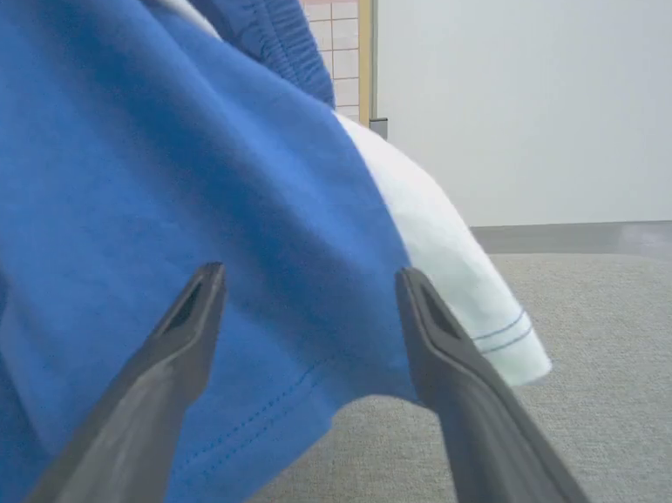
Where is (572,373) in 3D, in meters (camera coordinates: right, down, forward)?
(0.149, 0.078, 0.288)

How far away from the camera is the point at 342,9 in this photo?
0.756 metres

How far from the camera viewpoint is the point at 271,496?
212mm

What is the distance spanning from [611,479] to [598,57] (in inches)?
38.03

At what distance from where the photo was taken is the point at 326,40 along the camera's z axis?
0.768 metres

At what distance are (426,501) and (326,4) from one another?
30.69 inches

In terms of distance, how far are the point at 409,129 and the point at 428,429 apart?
33.44 inches

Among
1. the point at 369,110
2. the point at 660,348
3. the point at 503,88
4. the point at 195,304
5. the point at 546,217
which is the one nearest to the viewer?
the point at 195,304

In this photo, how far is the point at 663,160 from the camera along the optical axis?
3.401 feet

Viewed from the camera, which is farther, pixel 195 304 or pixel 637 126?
pixel 637 126

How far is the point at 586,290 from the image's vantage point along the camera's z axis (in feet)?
1.254

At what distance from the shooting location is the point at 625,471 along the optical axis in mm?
228

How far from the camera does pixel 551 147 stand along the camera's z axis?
3.353 feet

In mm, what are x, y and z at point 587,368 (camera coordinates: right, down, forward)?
(161, 75, 293)

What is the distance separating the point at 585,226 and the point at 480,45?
528 mm

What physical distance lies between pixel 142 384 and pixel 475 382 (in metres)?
0.057

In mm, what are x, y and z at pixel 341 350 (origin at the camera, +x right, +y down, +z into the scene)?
(2, 31, 135)

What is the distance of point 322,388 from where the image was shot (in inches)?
5.51

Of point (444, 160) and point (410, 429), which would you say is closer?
point (410, 429)

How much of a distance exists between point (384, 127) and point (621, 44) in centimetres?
50.6

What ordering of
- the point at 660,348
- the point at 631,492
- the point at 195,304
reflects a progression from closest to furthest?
1. the point at 195,304
2. the point at 631,492
3. the point at 660,348

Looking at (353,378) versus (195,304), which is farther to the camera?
(353,378)

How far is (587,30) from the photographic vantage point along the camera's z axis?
0.901 m
